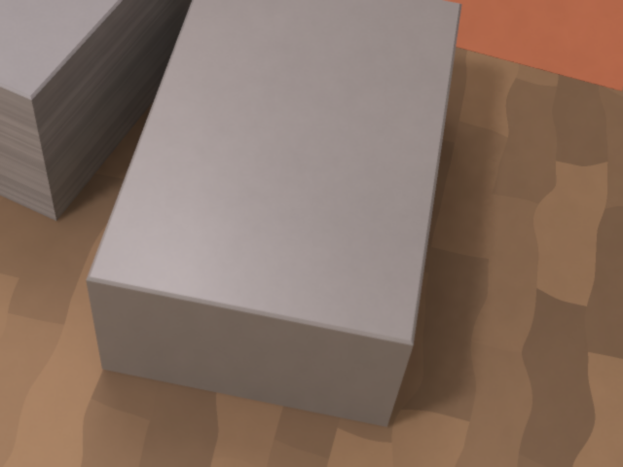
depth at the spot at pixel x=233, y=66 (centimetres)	31.1
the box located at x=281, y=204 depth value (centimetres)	28.1
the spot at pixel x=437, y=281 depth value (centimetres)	33.1
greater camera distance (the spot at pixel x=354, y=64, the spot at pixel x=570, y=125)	spot at pixel x=570, y=125
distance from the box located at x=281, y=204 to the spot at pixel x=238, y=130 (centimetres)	2.9
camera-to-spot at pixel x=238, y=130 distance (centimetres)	29.6
